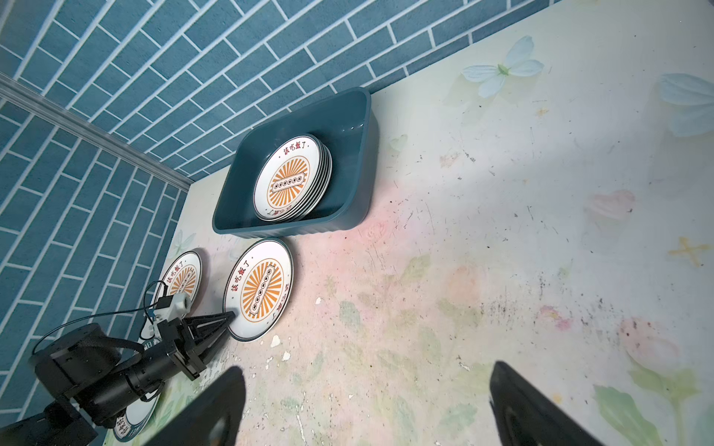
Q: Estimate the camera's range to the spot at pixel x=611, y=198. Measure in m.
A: 0.272 m
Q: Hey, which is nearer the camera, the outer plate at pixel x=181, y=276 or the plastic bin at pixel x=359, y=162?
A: the plastic bin
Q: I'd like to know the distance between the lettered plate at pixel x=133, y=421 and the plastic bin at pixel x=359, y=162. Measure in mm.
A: 674 mm
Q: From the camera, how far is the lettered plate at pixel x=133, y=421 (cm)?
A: 51.7 cm
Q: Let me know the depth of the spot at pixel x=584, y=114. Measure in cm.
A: 31.7 cm
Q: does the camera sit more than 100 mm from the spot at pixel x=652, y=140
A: yes
